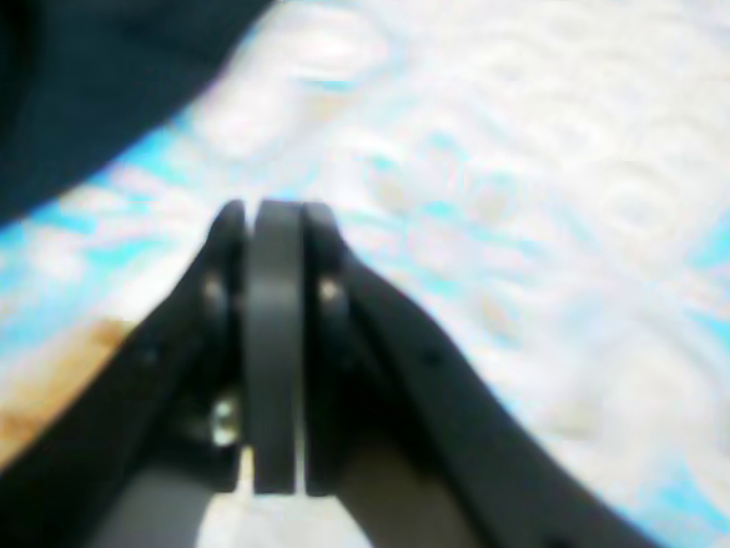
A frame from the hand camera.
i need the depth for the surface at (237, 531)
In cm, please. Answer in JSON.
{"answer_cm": 15.4}

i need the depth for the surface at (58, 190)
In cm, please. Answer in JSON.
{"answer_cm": 17.1}

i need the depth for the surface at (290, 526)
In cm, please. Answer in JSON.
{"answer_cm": 15.7}

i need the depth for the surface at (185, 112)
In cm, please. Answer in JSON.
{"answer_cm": 19.1}

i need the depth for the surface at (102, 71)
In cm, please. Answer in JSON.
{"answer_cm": 17.7}

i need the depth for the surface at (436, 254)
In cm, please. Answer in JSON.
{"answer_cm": 19.3}

